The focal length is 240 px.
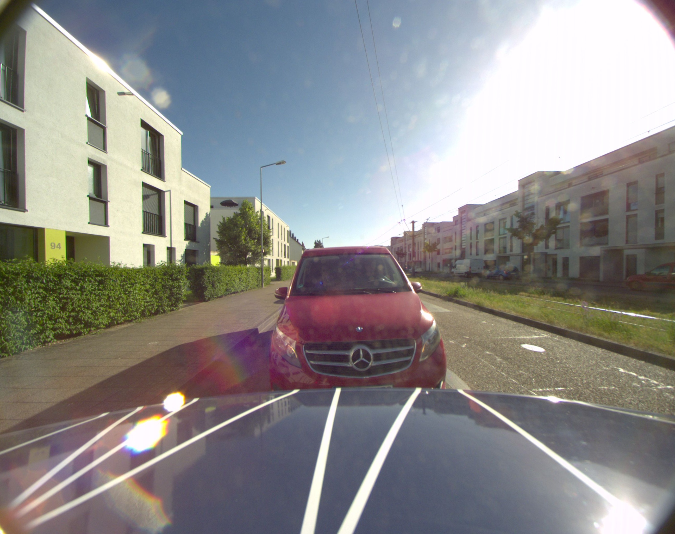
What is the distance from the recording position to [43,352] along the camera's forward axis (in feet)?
14.6

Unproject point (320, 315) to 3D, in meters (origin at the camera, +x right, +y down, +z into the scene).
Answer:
(-0.20, 0.51, 2.62)

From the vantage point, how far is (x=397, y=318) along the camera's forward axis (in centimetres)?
256

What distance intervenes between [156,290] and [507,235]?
41472 mm

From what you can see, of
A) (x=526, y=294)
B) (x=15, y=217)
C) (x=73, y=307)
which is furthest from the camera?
(x=526, y=294)

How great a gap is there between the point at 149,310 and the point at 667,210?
109 feet

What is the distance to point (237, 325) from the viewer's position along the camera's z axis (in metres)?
6.53

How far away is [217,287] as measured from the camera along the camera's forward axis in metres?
10.4

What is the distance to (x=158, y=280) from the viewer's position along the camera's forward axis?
6.93 metres

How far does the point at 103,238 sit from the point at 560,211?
1544 inches

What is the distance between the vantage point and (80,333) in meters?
4.89

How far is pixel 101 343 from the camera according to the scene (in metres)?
4.91

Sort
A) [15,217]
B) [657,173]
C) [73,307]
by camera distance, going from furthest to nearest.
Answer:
1. [657,173]
2. [15,217]
3. [73,307]

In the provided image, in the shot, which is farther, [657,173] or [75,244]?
[657,173]

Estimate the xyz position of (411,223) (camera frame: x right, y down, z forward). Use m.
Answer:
(9.27, -5.96, 30.41)

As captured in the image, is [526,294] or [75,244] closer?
[75,244]

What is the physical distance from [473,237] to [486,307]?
4151cm

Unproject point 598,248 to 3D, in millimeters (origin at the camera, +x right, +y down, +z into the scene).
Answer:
(25090, -2078, 22931)

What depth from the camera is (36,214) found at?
699 centimetres

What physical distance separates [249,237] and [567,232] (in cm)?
3288

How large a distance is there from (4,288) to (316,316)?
504 centimetres

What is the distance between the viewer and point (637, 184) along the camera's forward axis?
1988cm

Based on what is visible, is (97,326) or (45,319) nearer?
(45,319)
